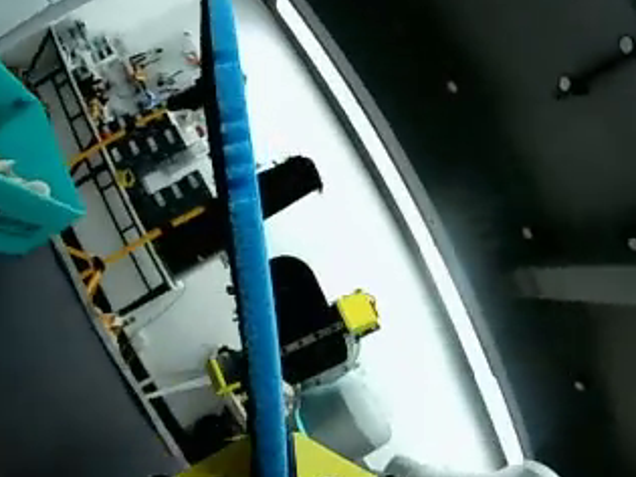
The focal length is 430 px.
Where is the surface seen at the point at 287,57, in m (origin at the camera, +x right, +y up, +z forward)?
(-0.238, 1.598, 3.524)

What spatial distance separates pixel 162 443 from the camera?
34.37 inches

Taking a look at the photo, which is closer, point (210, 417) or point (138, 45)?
point (210, 417)

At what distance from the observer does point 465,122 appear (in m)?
3.256

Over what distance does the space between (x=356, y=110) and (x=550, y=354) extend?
2697 millimetres

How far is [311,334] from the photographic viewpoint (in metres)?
0.350

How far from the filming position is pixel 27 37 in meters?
2.477

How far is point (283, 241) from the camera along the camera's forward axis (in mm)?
3302

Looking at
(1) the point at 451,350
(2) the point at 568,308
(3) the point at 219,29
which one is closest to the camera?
(3) the point at 219,29

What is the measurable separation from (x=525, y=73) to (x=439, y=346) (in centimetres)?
232.4

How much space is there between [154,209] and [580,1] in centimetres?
293.2

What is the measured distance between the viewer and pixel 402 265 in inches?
139.16

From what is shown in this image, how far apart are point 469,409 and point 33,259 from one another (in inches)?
149.03

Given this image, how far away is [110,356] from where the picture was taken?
862mm

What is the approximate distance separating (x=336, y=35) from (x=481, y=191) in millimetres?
1732

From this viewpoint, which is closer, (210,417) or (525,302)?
(210,417)

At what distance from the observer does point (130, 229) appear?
10.121 ft

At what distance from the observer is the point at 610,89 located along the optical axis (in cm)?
182.5

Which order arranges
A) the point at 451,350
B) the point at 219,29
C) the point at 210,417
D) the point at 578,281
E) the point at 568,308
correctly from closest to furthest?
the point at 219,29, the point at 578,281, the point at 210,417, the point at 568,308, the point at 451,350

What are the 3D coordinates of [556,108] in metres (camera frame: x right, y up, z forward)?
(1.508, 0.837, 2.302)

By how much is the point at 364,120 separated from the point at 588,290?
2.018 m

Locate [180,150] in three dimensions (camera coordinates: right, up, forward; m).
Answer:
(-0.942, 0.624, 2.821)
